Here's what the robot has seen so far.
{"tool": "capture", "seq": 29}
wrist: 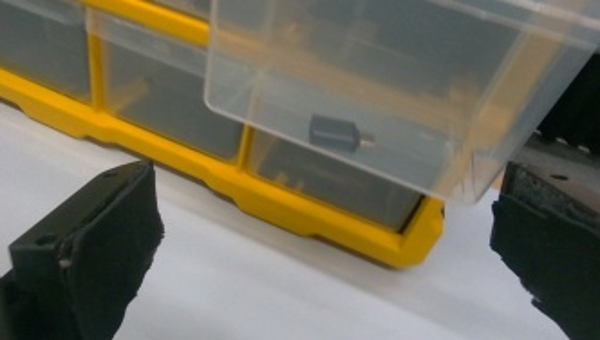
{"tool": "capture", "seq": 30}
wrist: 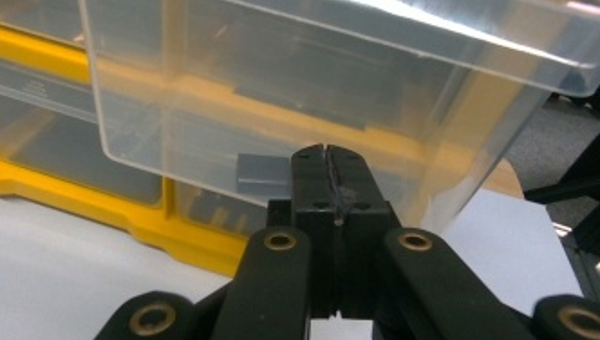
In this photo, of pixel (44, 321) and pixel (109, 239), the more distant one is pixel (109, 239).
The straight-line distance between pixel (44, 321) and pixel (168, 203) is 86 mm.
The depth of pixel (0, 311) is 198 mm.
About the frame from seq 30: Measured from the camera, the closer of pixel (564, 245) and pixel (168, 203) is pixel (168, 203).
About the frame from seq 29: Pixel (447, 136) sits 145 mm from the camera.
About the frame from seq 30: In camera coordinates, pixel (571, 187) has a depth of 1249 mm.
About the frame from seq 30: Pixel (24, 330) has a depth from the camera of 195 mm.
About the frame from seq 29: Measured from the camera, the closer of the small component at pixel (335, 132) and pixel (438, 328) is the small component at pixel (335, 132).
